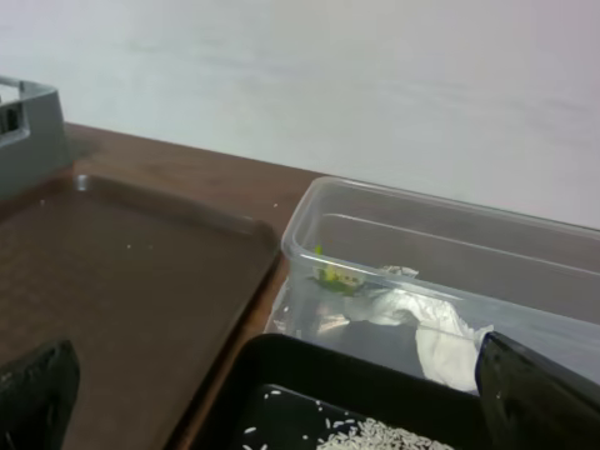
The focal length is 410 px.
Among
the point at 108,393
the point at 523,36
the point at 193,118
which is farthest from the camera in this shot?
the point at 193,118

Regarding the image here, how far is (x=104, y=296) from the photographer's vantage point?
335 millimetres

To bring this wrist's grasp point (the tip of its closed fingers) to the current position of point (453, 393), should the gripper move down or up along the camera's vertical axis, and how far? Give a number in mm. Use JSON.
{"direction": "down", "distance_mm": 67}

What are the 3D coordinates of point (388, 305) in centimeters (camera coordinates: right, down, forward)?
(5.9, 5.4, 27.9)

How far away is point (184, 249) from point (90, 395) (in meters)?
0.177

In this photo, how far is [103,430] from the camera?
238mm

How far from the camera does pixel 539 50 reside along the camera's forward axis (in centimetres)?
49.3

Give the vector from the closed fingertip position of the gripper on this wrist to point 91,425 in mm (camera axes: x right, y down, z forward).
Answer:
(-121, 90, 145)

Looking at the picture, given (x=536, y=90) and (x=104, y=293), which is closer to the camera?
(x=104, y=293)

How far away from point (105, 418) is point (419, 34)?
0.519m

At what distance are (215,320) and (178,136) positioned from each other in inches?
16.02

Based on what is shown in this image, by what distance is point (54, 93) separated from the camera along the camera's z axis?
1.614 feet

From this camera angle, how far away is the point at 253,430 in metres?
0.255

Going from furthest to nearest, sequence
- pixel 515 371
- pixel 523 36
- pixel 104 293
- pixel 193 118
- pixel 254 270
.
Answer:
pixel 193 118 > pixel 523 36 > pixel 254 270 > pixel 104 293 > pixel 515 371

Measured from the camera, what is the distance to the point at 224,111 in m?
0.609

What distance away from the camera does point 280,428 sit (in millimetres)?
259

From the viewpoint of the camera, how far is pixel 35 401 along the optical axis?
0.259 ft

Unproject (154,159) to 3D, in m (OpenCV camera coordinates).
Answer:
(-0.219, -0.098, 0.592)

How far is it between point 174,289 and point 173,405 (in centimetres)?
11.7

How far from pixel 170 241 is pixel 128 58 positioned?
1.163 feet

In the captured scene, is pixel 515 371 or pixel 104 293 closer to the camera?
pixel 515 371

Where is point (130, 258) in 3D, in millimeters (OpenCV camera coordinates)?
(-166, 32, 385)

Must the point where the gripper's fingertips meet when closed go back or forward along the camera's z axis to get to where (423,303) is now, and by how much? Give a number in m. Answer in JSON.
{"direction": "forward", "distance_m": 0.181}

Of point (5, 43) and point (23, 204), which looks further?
point (5, 43)

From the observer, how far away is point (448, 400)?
25.4cm

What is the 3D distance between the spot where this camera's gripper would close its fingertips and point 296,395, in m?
0.204

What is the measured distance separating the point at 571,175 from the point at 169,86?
0.576 m
